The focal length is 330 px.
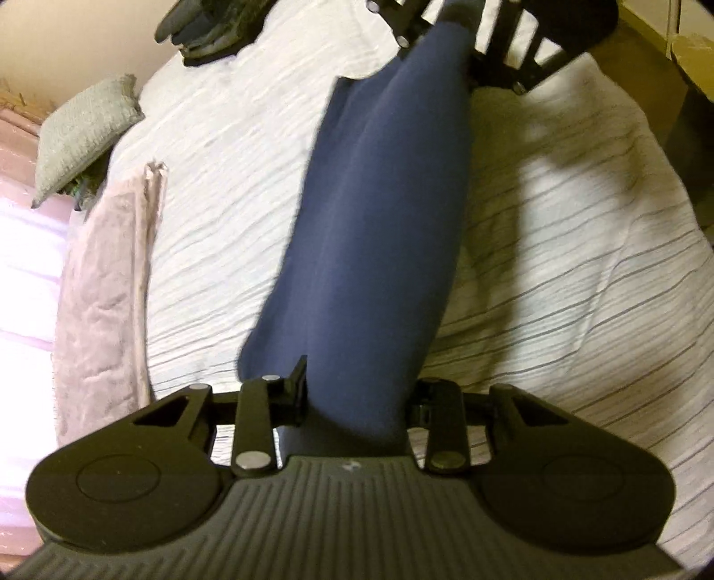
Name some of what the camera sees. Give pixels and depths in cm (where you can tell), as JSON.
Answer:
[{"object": "pink blanket", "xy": [106, 286], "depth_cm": 45.5}, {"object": "striped bedspread", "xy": [558, 277], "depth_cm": 19.0}, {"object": "navy garment", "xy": [379, 232]}, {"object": "grey cushion", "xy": [84, 134]}]

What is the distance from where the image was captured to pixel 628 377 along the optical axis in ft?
0.500

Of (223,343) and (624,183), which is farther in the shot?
(223,343)

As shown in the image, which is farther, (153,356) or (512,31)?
(153,356)

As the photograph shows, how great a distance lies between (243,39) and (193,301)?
60.3cm

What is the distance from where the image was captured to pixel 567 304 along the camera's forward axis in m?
0.183

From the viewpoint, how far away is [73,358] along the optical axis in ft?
1.490

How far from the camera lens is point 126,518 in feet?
0.123

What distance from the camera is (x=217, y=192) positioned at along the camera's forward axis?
1.412 ft

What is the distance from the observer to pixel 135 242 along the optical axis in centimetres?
48.1

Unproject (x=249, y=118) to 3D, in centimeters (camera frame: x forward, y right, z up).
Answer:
(44.0, -16.6, 27.3)

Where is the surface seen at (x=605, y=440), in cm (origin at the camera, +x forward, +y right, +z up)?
(5.7, 5.9, -3.4)

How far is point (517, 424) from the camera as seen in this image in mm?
71

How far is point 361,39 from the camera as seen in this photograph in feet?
1.146

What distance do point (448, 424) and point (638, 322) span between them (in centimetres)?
17.4

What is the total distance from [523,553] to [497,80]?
0.248 m

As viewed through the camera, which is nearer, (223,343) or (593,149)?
(593,149)

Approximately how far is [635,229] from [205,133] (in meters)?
0.639
